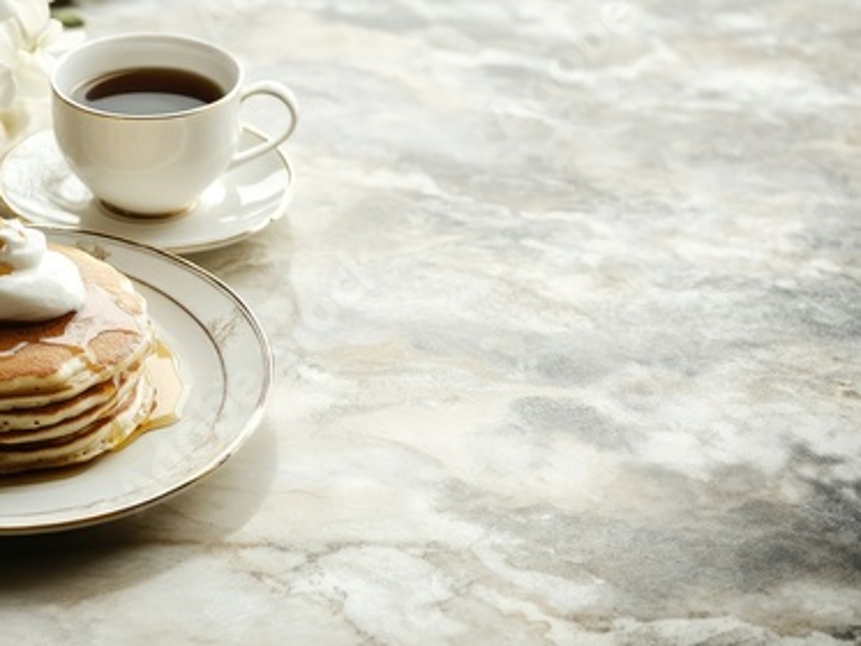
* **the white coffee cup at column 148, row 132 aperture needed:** 9.0 cm
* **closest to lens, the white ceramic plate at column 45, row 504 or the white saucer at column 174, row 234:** the white ceramic plate
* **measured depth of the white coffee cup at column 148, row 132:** 117.4 cm
